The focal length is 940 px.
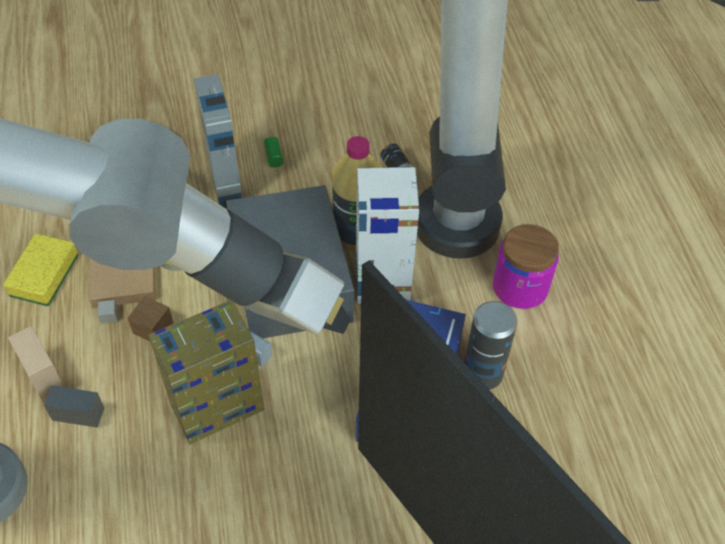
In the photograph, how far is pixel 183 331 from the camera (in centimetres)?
105.4

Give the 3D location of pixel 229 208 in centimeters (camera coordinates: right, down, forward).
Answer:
(-18.2, -8.7, 128.2)

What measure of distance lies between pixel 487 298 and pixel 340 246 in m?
0.218

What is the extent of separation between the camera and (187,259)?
2.302 ft

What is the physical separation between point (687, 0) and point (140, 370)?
3.827ft

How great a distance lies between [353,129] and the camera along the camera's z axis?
148.1 centimetres

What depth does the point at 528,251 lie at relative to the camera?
1.217m

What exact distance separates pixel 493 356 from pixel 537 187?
1.239 ft

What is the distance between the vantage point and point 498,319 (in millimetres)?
1112

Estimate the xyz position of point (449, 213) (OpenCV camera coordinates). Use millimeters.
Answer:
(121, -81, 1296)

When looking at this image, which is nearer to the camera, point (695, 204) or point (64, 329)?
point (64, 329)

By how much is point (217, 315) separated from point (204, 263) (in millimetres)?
367

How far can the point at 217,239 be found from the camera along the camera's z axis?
703 millimetres

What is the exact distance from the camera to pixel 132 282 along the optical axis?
1.274m

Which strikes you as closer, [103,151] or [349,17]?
[103,151]

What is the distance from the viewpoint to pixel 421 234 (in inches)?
52.41

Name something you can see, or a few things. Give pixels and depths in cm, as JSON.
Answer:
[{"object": "box", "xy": [35, 361], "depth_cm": 114.0}]

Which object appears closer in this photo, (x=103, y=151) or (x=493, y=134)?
(x=103, y=151)
